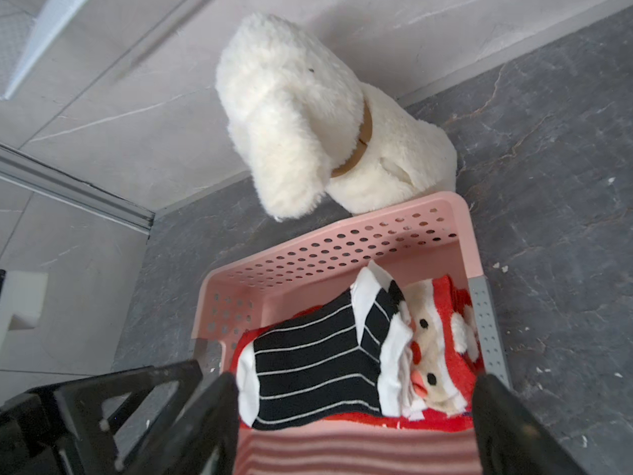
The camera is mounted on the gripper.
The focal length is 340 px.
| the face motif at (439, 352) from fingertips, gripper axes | right 5.2 cm, then down 10.6 cm, then forward 10.1 cm |
